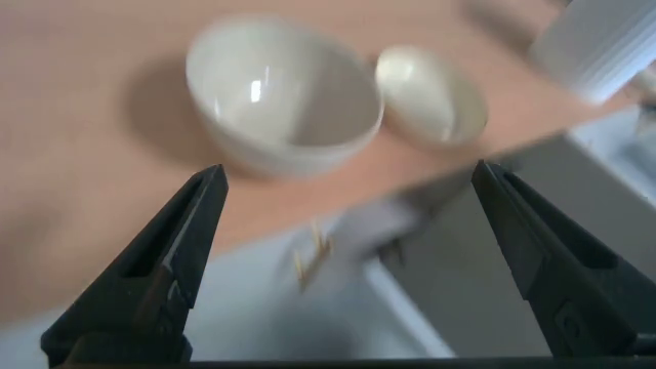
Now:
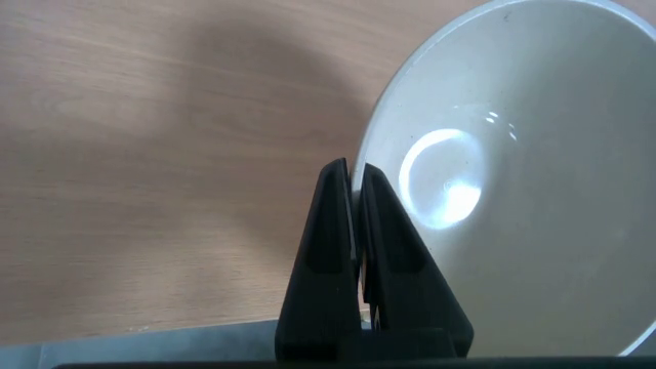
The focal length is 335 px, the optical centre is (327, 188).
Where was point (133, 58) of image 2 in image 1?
[87, 98]
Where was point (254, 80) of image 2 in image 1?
[174, 89]
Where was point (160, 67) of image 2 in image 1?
[106, 98]
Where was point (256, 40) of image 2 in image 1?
[166, 65]
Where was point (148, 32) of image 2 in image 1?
[90, 80]
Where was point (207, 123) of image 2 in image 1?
[151, 121]
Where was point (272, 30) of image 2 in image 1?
[174, 56]
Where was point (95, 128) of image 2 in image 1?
[79, 141]
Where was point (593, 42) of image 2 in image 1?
out of view
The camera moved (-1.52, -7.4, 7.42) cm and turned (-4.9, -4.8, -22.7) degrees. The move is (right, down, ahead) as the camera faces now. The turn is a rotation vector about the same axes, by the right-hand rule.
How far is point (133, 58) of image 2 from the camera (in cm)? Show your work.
Match in image 1: (87, 98)
Lens distortion: small
With the camera's turn undone = (87, 98) rotated by (4.9, 4.8, 22.7) degrees = (175, -8)
Shift in y = -8 - 58 = -66 px
Pixels from centre = -8 - 188 = -196 px
Depth = (focal length * move down - pixels from centre * move ahead) / shift = (335 * (-7.4) - (-196) * 7.42) / (-66) = (-2479 - (-1454.32)) / (-66) = -1024.68 / (-66) = 15.5 cm
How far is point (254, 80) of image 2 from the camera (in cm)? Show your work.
Match in image 1: (174, 89)
Lens distortion: small
With the camera's turn undone = (174, 89) rotated by (4.9, 4.8, 22.7) degrees = (257, 14)
Shift in y = 14 - 80 = -66 px
Pixels from centre = 14 - 188 = -174 px
Depth = (focal length * move down - pixels from centre * move ahead) / shift = (335 * (-7.4) - (-174) * 7.42) / (-66) = (-2479 - (-1291.08)) / (-66) = -1187.92 / (-66) = 18.0 cm
